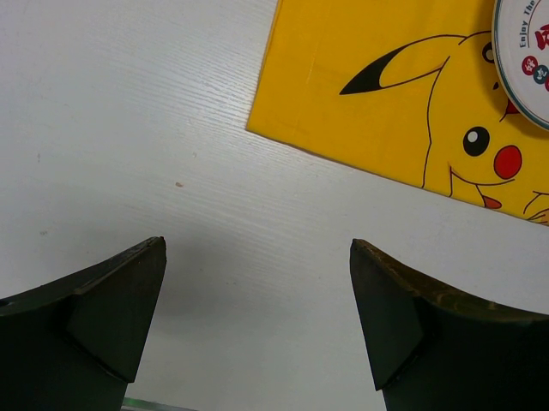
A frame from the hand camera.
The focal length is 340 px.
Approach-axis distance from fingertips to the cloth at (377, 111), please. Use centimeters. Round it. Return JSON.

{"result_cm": 19}

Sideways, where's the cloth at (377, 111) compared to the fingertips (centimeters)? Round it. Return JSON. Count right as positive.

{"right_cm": 11}

